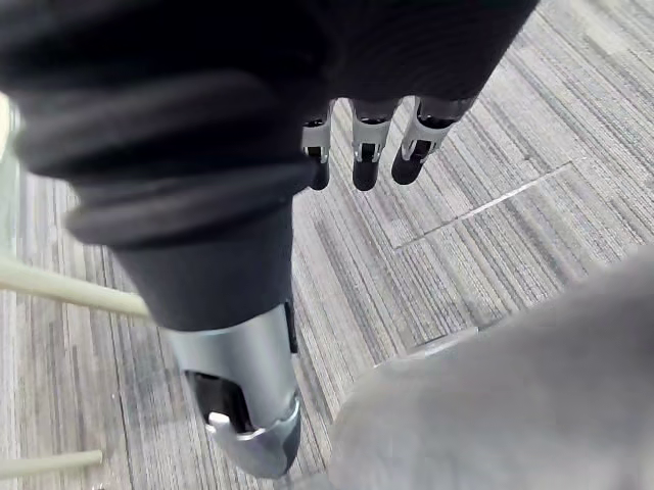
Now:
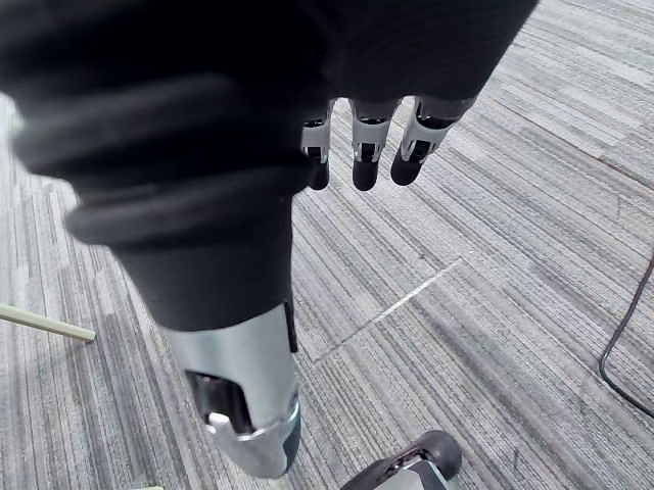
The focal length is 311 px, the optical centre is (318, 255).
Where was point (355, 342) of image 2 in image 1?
[437, 235]
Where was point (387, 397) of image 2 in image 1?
[463, 286]
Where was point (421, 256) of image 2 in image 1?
[526, 157]
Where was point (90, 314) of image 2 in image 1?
hidden
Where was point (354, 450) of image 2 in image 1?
[423, 324]
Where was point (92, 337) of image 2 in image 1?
hidden
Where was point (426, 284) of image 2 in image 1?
[525, 187]
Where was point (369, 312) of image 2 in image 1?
[457, 209]
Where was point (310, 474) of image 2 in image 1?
[381, 336]
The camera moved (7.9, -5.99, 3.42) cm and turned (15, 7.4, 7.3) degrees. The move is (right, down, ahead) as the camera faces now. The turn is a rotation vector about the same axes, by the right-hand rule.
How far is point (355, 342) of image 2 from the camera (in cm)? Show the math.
Match in image 1: (437, 235)
Lens distortion: small
Without the rotation = (437, 235) rotated by (-15, -7.4, -7.3) degrees = (396, 304)
Parallax in x = 396 - 355 = 41 px
Pixels from centre = 396 - 318 = 78 px
Depth = (focal length * move right - pixels from centre * move ahead) / parallax = (311 * 7.9 - 78 * 3.42) / 41 = (2456.9 - 266.76) / 41 = 2190.14 / 41 = 53.4 cm
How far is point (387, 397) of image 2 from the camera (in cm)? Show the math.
Match in image 1: (463, 286)
Lens distortion: small
Without the rotation = (463, 286) rotated by (-15, -7.4, -7.3) degrees = (431, 352)
Parallax in y = 352 - 397 = -45 px
Pixels from centre = 352 - 255 = 97 px
Depth = (focal length * move down - pixels from centre * move ahead) / parallax = (311 * (-5.99) - 97 * 3.42) / (-45) = (-1862.89 - 331.74) / (-45) = -2194.63 / (-45) = 48.8 cm
